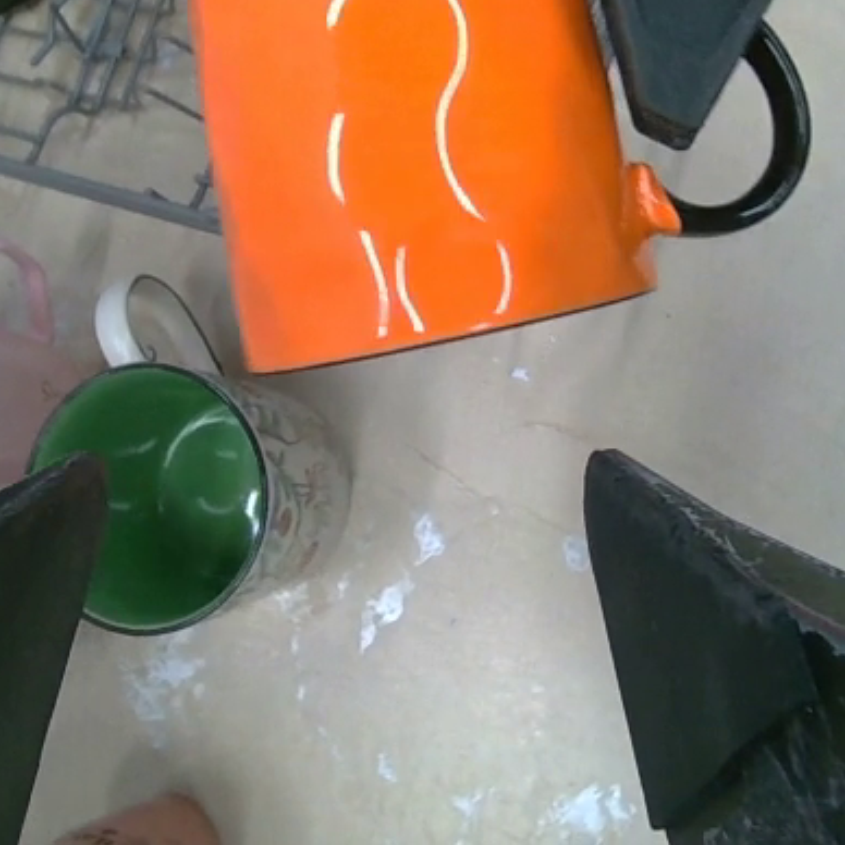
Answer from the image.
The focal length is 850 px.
**Question:** Towing the green-lined mug near 227,473 and the orange mug near 425,179 away from the lens together, is the green-lined mug near 227,473 the trailing one?
**Answer:** No.

**Question:** If the green-lined mug near 227,473 and the orange mug near 425,179 were towed in a line straight toward the camera, would the green-lined mug near 227,473 be in front?
**Answer:** No.

**Question:** Which way, right or left in the camera's view, would the orange mug near 425,179 move if kicked on the side turned away from the green-lined mug near 227,473?
**Answer:** Left.

**Question:** A guess about which side of the green-lined mug near 227,473 the orange mug near 425,179 is on turned out correct. Which side was guessed, left or right?
**Answer:** Right.

